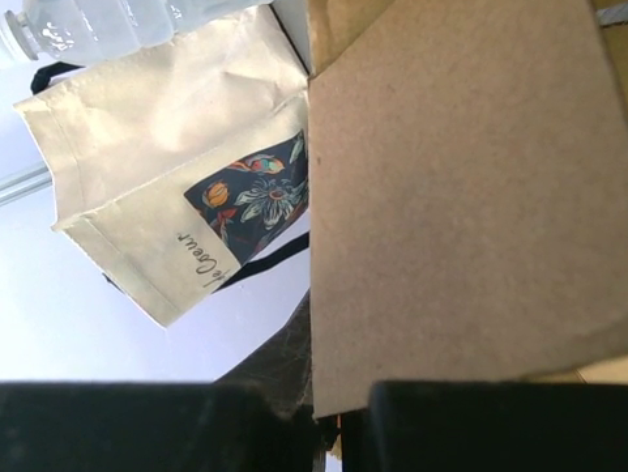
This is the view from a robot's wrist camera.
### What's the camera depth reading for point (122, 105)? A rough figure will do. Tell me briefly.
From where the picture was taken, point (122, 105) is about 505 mm away.

### Going by depth from the camera, is point (200, 354) the nearer one relative to point (142, 80)? (yes/no)
no

### What's the camera's distance to point (238, 34)? A rough figure will do. Tell me briefly.
The z-distance from the camera to point (238, 34) is 470 mm.

### Point (11, 301) or point (167, 259), which one's closer? Tell me briefly.
In the depth comparison of point (167, 259) and point (11, 301), the closer one is point (167, 259).

### depth of point (244, 128)
A rough figure will do. Tell me briefly.
The camera is separated from point (244, 128) by 468 mm.

### I'd like to know the distance between point (200, 354) and point (122, 105). A rough figure will do. Tell me briefly.
A straight line from point (200, 354) to point (122, 105) would be 426 mm long.

